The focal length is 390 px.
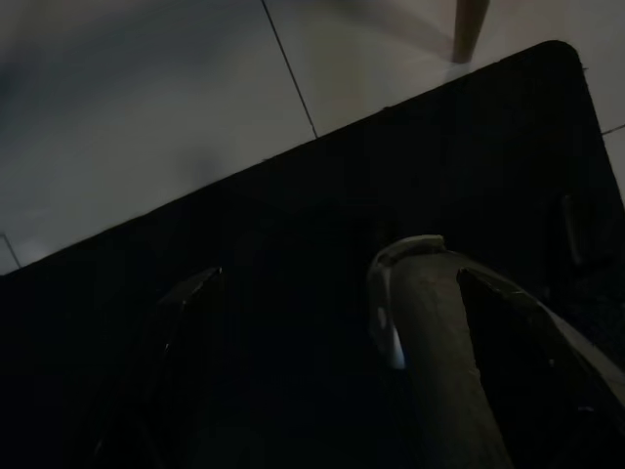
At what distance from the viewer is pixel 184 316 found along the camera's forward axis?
82mm

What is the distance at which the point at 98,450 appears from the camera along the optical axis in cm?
6.1

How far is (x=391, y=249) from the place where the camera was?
0.285 meters

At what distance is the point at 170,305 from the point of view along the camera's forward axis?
8.5 cm

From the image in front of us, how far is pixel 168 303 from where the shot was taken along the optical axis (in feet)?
0.286

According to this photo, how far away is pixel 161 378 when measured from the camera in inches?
2.71

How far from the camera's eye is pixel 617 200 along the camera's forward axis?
1.987 ft

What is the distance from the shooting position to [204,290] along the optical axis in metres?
0.096
